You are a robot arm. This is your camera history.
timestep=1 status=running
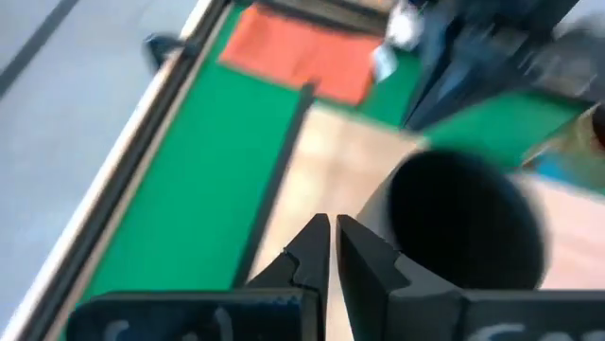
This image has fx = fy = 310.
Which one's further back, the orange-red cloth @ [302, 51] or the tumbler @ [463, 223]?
The orange-red cloth.

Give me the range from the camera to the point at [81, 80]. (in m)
1.395 metres.

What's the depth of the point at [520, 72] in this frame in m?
0.179 metres.

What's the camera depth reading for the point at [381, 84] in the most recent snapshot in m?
0.492 metres.

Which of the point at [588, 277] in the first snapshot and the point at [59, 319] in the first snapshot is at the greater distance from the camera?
The point at [59, 319] in the first snapshot.

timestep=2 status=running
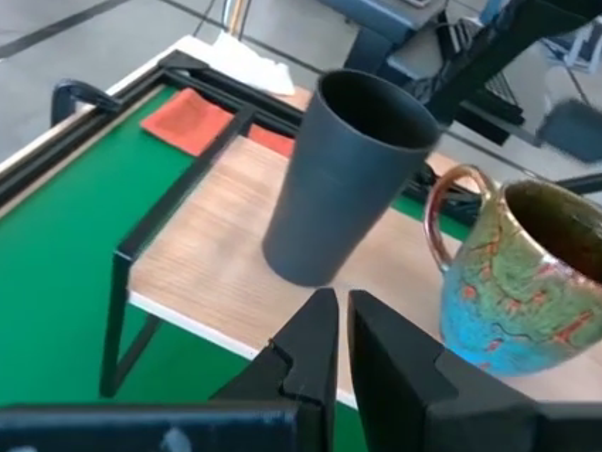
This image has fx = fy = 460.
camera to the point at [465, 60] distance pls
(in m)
0.527 metres.

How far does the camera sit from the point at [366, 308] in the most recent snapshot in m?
0.092 metres.

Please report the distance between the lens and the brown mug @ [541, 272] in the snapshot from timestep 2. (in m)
0.239 metres.

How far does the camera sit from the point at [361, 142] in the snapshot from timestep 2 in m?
0.230 metres.

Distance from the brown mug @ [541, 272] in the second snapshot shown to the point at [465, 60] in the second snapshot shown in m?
0.366 metres.

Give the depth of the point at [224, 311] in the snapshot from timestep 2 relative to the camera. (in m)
0.288 metres.

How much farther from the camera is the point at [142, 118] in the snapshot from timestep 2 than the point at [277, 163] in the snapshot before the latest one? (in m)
0.385 metres.

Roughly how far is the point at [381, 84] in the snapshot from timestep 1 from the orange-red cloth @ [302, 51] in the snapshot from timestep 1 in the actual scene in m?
0.137 metres.

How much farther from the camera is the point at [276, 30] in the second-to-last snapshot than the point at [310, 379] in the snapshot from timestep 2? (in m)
0.437 metres.

